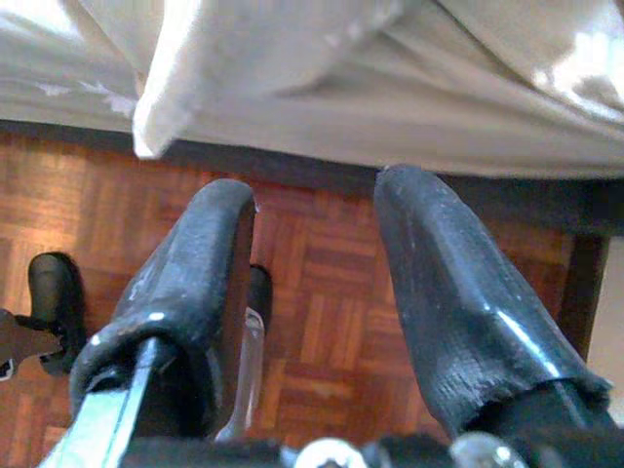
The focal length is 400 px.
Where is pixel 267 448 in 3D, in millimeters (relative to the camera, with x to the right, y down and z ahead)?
(-5, 26, 47)

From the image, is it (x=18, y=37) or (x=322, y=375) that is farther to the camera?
(x=322, y=375)

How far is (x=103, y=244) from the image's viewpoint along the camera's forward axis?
0.726 metres

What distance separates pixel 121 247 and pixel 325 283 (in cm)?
39.5

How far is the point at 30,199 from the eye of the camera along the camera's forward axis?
71.9 cm

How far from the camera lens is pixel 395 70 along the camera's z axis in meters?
0.235

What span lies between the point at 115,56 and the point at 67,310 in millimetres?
646

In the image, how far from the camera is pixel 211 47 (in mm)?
155

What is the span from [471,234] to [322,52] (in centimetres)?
17.4

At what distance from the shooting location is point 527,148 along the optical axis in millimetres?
279

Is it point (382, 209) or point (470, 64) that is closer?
point (382, 209)

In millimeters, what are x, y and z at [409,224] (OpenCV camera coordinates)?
(20, -1, 75)

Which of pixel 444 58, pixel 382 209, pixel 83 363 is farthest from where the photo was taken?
pixel 444 58

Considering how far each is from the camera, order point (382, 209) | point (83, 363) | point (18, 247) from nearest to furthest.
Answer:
point (83, 363)
point (382, 209)
point (18, 247)

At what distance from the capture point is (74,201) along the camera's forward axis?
0.719 m

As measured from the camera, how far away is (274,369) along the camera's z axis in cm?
80.8

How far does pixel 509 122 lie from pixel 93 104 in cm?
31.1

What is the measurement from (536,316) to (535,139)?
0.253 m

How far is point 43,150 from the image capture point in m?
0.711

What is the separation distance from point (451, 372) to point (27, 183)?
855 millimetres

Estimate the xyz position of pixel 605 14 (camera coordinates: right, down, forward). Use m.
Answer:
(0.164, -0.120, 0.213)

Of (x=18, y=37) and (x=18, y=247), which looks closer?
(x=18, y=37)

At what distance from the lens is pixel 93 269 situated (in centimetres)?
73.0
